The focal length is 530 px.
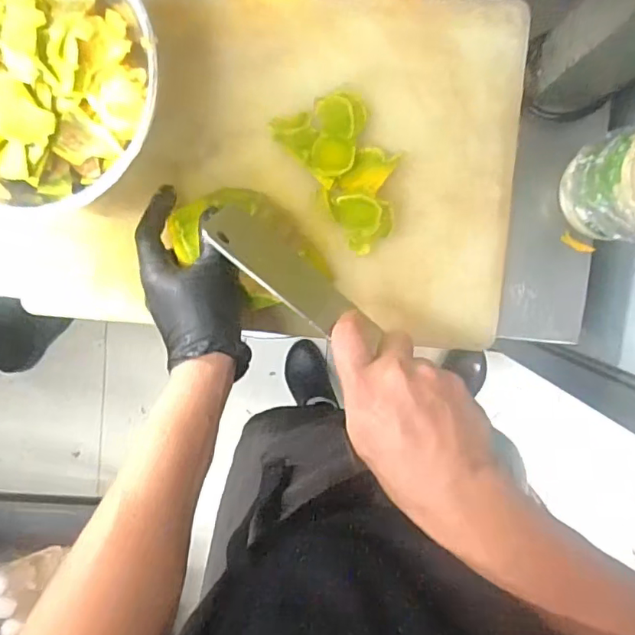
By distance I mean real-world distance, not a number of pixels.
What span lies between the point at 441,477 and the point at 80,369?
172.2 centimetres

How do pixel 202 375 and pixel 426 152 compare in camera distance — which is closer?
pixel 202 375

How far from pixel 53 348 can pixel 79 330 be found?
113 millimetres

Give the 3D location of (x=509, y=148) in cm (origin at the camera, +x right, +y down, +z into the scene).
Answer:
(16.7, -14.7, 46.6)

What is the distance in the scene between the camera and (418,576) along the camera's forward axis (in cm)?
33.0

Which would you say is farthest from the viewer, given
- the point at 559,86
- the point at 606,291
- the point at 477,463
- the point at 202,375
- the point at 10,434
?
the point at 10,434

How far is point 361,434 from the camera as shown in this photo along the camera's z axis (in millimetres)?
358

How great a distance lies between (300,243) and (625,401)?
14.00 inches

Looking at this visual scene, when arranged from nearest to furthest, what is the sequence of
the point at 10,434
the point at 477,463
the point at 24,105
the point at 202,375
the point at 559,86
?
1. the point at 477,463
2. the point at 202,375
3. the point at 24,105
4. the point at 559,86
5. the point at 10,434

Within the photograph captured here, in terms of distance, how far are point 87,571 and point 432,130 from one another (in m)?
0.43

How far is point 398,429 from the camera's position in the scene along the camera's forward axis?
350 millimetres

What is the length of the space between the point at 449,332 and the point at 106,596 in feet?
1.09

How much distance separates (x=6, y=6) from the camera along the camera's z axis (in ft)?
1.38

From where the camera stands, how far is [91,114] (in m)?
0.45

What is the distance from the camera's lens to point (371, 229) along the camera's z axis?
472 millimetres

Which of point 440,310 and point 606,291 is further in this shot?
point 606,291

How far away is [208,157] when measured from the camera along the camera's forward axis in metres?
0.48

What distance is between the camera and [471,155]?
1.533 ft

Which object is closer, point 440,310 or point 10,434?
point 440,310

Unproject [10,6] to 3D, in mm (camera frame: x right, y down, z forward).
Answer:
(-242, -245, 421)

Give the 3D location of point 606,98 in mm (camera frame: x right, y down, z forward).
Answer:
(256, -194, 474)

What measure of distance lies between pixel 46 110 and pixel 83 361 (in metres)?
1.51

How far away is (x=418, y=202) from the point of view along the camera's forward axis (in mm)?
485
